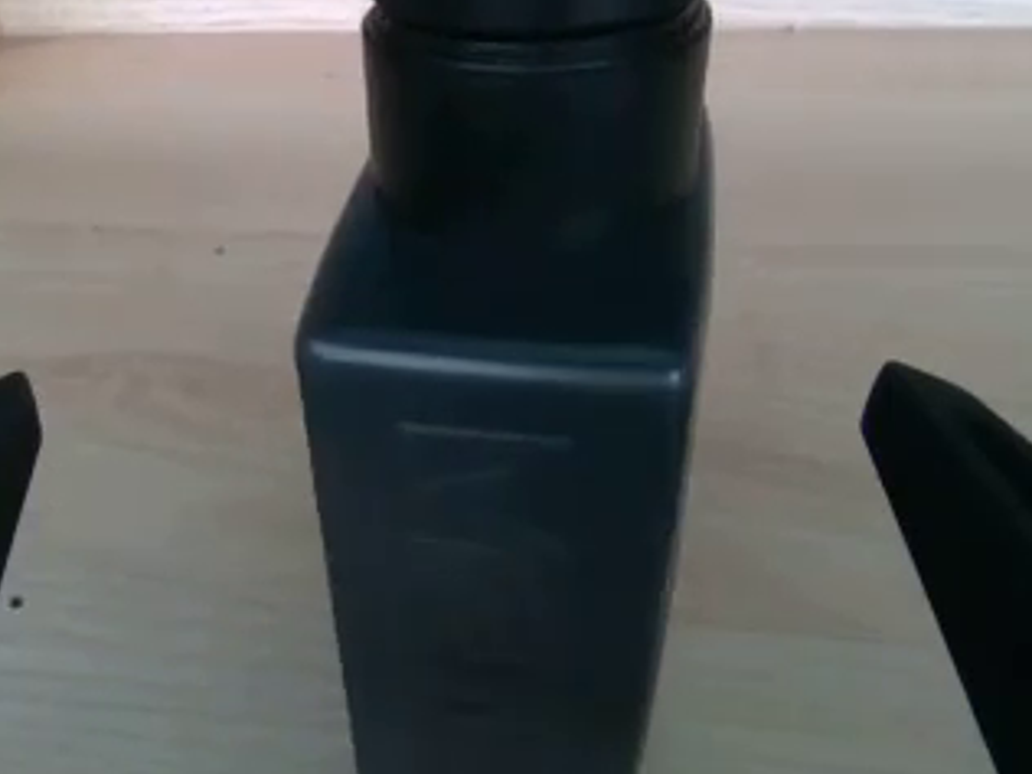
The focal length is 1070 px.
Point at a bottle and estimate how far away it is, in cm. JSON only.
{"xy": [533, 566], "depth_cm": 10.1}
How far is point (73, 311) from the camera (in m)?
0.285
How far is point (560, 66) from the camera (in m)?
0.087
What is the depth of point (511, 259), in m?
0.095
